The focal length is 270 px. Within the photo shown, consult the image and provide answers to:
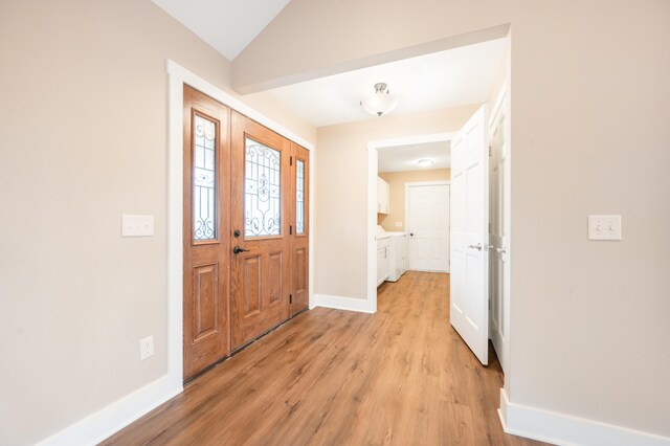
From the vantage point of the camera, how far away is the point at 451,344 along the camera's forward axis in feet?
8.43

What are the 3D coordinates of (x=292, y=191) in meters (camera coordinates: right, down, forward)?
(-0.51, -0.38, 3.26)

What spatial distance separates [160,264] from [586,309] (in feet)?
7.99

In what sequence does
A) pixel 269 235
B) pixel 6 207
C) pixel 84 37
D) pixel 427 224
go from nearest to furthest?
pixel 6 207 → pixel 84 37 → pixel 269 235 → pixel 427 224

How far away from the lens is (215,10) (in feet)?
6.12

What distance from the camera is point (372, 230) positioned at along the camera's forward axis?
352 cm

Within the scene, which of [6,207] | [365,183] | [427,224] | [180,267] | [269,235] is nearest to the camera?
[6,207]

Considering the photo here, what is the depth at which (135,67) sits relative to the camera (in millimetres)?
1585

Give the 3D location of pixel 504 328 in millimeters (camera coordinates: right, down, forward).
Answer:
(1301, 810, 2092)

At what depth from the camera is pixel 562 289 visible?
1426 millimetres

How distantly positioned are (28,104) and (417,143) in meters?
3.16

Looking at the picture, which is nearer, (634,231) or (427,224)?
(634,231)

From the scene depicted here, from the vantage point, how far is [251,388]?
6.16 feet

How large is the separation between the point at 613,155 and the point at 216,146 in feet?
8.18

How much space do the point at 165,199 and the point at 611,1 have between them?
267 centimetres

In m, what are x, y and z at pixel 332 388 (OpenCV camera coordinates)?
(-0.02, 1.15, 1.88)

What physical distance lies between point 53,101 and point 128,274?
0.92 metres

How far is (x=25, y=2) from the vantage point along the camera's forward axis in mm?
1182

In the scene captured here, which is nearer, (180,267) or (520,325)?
(520,325)

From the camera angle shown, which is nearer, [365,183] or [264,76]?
[264,76]

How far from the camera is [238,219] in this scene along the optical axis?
240 centimetres

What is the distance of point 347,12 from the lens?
6.06ft

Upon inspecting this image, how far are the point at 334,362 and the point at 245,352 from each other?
0.80 metres
